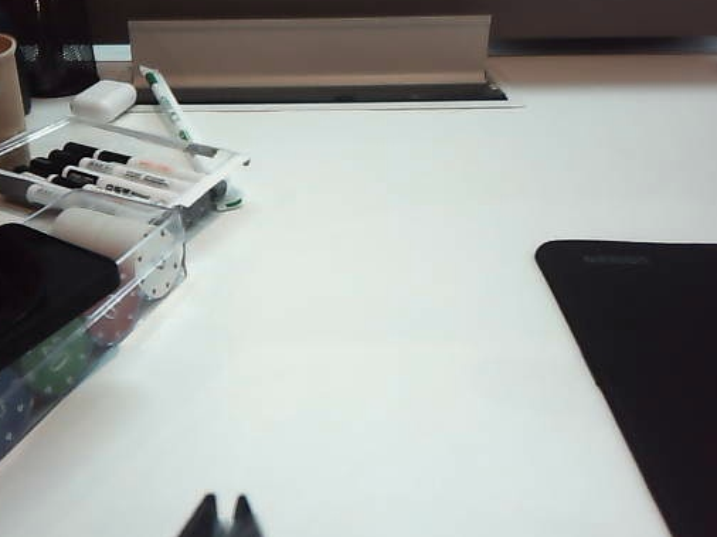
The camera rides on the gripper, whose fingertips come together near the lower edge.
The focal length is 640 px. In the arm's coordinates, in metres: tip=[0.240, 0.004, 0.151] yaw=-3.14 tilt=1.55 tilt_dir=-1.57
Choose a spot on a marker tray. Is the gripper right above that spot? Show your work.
Marker tray: pixel (111, 177)
Going straight down, the gripper lands: below the image
Gap right in the image ≈ -0.113 m
Gap up in the image ≈ 0.334 m
Image right, in the arm's axes = (cos(yaw), sin(yaw)) = (cos(-3.14), sin(-3.14)) = (-1.000, -0.002)
Image up, in the arm's axes = (-sin(yaw), cos(yaw)) = (0.002, -1.000)
Move = gap right × image right + gap up × image up = -0.113 × (-1.000, -0.002) + 0.334 × (0.002, -1.000) = (0.114, -0.334) m
Goal = tip + move = (0.240, 0.004) + (0.114, -0.334) = (0.354, -0.330) m
Distance to move = √(0.114² + (-0.334)²) = 0.353 m
Lined up (within 0.02 m)? 0.353 ≥ 0.02, so no
